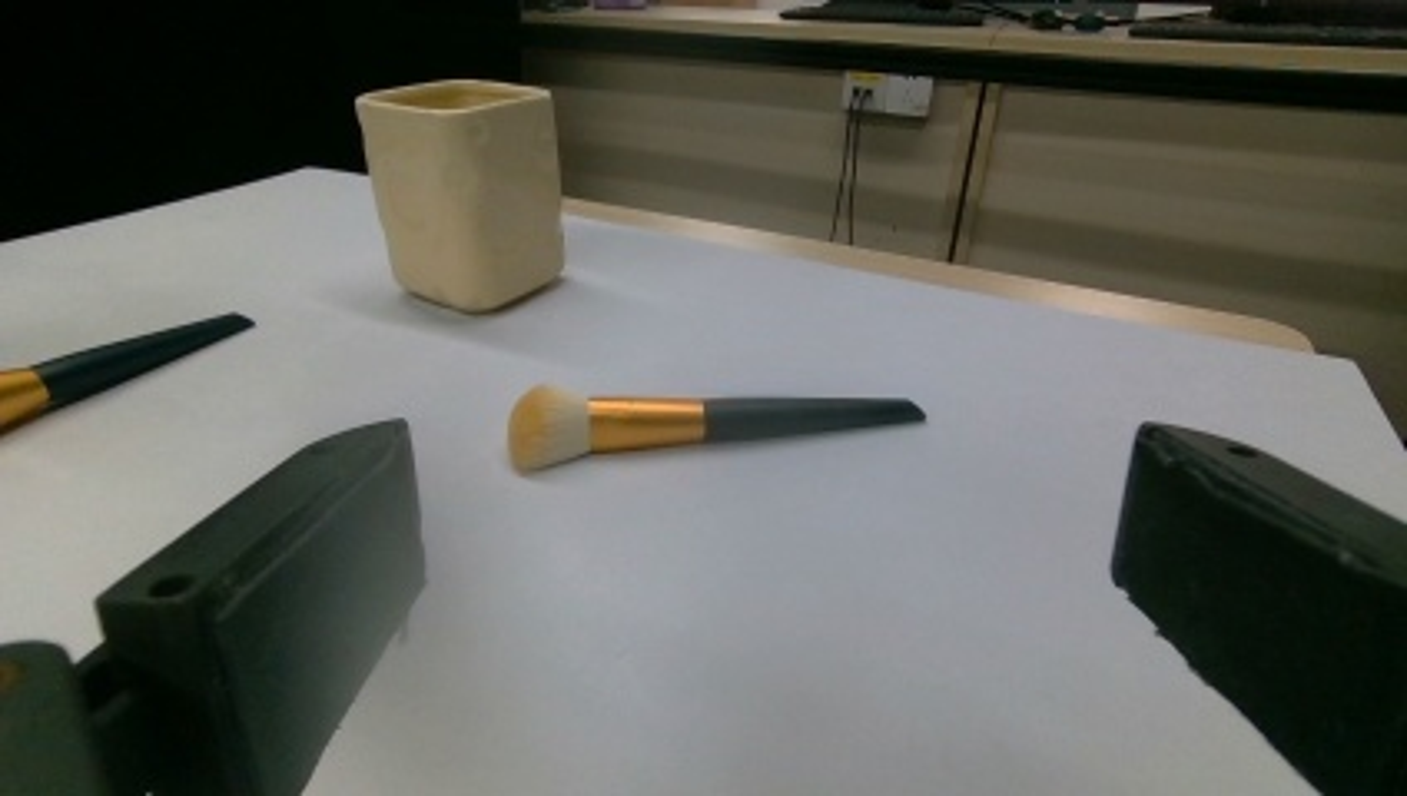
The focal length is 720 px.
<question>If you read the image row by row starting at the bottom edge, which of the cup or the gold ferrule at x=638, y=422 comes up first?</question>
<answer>the gold ferrule</answer>
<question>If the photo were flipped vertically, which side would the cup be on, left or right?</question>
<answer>left</answer>
